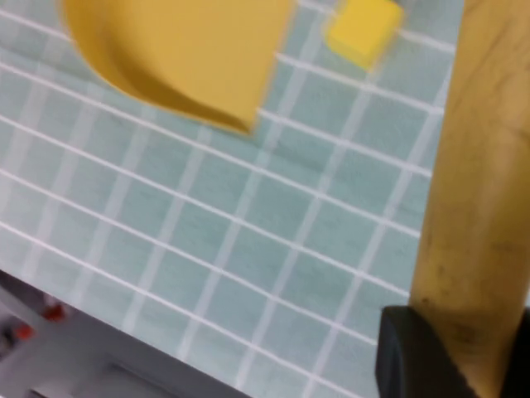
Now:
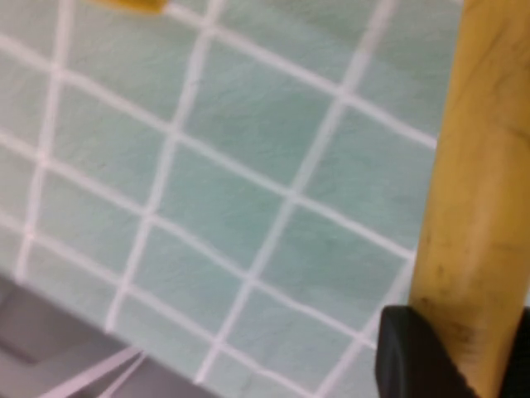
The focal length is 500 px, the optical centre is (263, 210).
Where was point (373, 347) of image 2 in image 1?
[343, 332]
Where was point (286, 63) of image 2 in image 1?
[289, 181]
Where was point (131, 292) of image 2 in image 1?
[200, 319]
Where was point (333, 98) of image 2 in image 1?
[311, 195]
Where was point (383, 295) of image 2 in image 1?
[345, 298]
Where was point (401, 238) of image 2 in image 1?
[350, 263]
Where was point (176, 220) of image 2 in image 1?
[232, 267]
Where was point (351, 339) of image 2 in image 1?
[331, 329]
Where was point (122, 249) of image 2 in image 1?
[198, 290]
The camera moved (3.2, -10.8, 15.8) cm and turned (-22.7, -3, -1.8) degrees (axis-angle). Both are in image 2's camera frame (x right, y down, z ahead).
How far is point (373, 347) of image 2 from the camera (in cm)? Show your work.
Match in image 1: (343, 332)
Lens distortion: small
Corrected for the turn = (343, 332) rotated by (22.7, 3, 1.8) degrees = (368, 134)
Parallax in y = 134 − 347 = -213 px
Pixels from centre = 134 − 210 = -76 px
Depth = (focal length × move down − pixels from centre × move ahead) ÷ parallax = (500 × (-10.8) − (-76) × 15.8) ÷ (-213) = (-5400 − (-1200.8)) ÷ (-213) = -4199.2 ÷ (-213) = 19.7 cm
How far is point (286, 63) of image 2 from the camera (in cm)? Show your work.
Match in image 1: (289, 181)
Lens distortion: small
Corrected for the turn = (289, 181) rotated by (22.7, 3, 1.8) degrees = (324, -33)
Parallax in y = -33 − 63 = -96 px
Pixels from centre = -33 − 210 = -243 px
Depth = (focal length × move down − pixels from centre × move ahead) ÷ parallax = (500 × (-10.8) − (-243) × 15.8) ÷ (-96) = (-5400 − (-3839.4)) ÷ (-96) = -1560.6 ÷ (-96) = 16.3 cm
